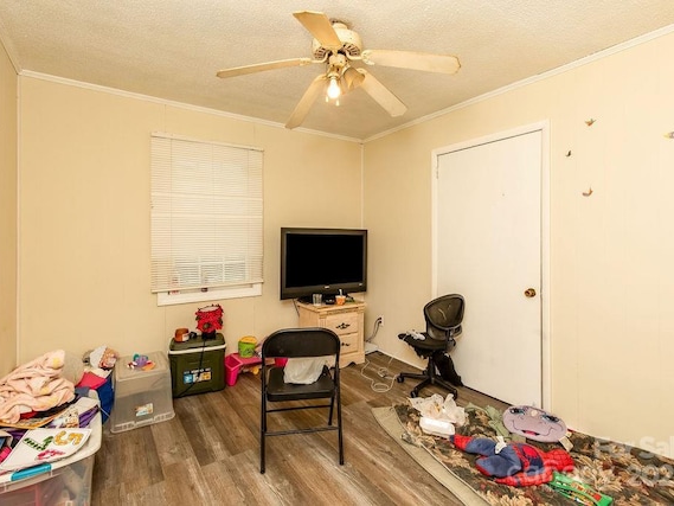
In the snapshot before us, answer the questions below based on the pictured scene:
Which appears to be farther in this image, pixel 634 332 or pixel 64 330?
pixel 64 330

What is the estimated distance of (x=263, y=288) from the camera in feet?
12.3

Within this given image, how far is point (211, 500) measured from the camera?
6.00ft

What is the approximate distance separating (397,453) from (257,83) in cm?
289

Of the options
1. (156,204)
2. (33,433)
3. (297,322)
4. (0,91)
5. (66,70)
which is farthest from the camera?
(297,322)

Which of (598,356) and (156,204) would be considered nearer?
(598,356)

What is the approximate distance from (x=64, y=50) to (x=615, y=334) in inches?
161

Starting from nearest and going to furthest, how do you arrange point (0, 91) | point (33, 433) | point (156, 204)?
point (33, 433), point (0, 91), point (156, 204)

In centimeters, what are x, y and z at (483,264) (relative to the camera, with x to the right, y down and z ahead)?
(129, 10, 303)

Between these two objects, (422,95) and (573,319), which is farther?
(422,95)

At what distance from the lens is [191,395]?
3012mm

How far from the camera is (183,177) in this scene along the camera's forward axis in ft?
10.6

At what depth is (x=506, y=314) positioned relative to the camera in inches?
113

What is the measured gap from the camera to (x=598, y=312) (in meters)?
2.35

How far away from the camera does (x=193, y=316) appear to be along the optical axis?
10.9 ft

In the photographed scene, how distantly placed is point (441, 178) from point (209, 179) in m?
2.26

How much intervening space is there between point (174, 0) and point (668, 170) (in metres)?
2.94

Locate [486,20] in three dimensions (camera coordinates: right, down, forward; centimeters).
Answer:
(84, -131, 195)

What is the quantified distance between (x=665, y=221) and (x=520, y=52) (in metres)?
1.38

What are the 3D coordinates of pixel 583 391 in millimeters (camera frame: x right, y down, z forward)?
(1735, 976, 2431)

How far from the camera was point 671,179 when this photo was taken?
2040mm

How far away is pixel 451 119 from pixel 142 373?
3.41m

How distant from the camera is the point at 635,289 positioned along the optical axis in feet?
7.18
